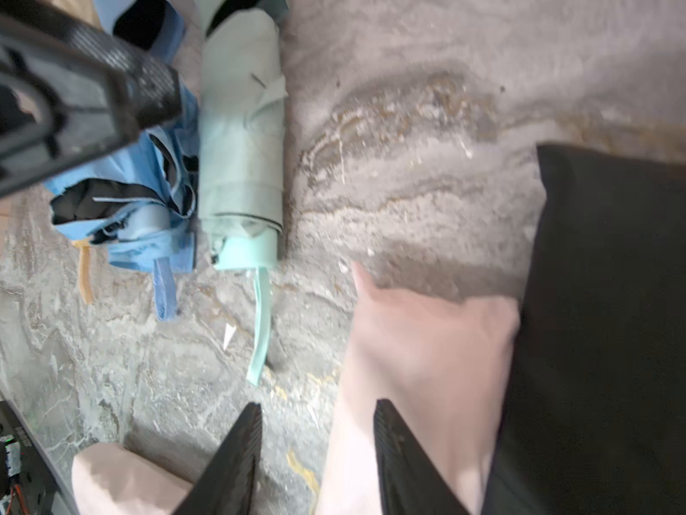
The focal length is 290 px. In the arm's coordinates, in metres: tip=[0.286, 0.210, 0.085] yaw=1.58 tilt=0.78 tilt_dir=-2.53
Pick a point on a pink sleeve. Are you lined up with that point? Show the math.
Pink sleeve: at (425, 356)
Spot straight below the gripper: (391, 372)
Offset right in the image ≈ 0.026 m
Offset up in the image ≈ 0.015 m
Image right, in the arm's axes = (cos(yaw), sin(yaw)) = (cos(1.58), sin(1.58)) = (-0.009, 1.000)
Image up, in the arm's axes = (-sin(yaw), cos(yaw)) = (-1.000, -0.009)
Move = offset right × image right + offset up × image up = 0.026 × (-0.009, 1.000) + 0.015 × (-1.000, -0.009) = (-0.015, 0.026) m
New position = tip + move = (0.286, 0.210) + (-0.015, 0.026) = (0.271, 0.236) m
Distance to move = √((-0.015)² + 0.026²) = 0.030 m
Lined up (within 0.02 m)? 0.030 ≥ 0.02, so no
